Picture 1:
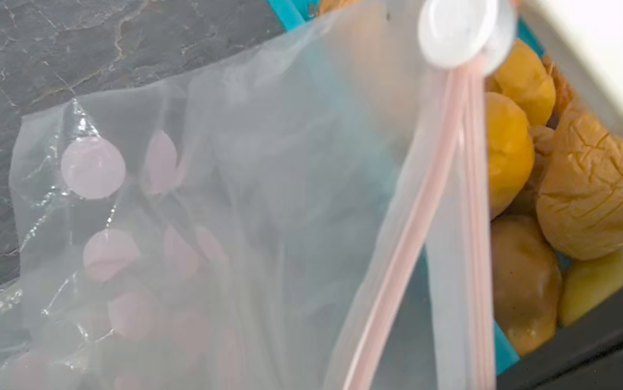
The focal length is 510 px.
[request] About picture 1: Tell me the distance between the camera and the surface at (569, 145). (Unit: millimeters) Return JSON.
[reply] {"result_mm": 282}
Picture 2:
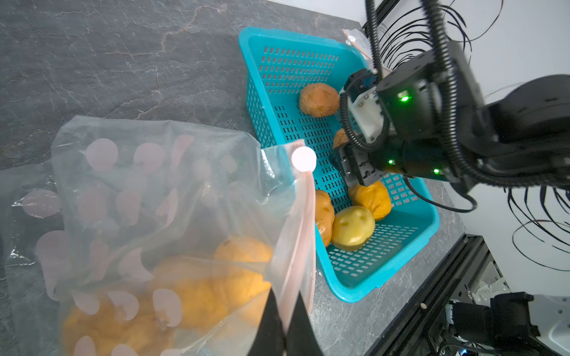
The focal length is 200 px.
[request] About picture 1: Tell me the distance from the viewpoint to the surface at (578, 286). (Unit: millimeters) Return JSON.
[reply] {"result_mm": 290}
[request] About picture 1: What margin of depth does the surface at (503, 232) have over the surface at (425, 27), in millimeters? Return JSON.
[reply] {"result_mm": 205}
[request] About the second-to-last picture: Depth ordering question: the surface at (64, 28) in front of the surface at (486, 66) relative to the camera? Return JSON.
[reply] {"result": false}
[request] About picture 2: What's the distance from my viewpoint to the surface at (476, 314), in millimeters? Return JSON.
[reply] {"result_mm": 373}
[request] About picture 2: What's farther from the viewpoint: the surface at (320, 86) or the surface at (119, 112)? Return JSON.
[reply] {"result": "surface at (320, 86)"}
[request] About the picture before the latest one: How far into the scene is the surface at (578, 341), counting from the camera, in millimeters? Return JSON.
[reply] {"result_mm": 112}
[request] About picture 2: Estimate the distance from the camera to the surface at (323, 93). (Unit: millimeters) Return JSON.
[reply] {"result_mm": 382}
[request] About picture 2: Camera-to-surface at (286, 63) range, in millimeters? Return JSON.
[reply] {"result_mm": 337}
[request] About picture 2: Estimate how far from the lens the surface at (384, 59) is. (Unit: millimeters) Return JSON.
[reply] {"result_mm": 705}
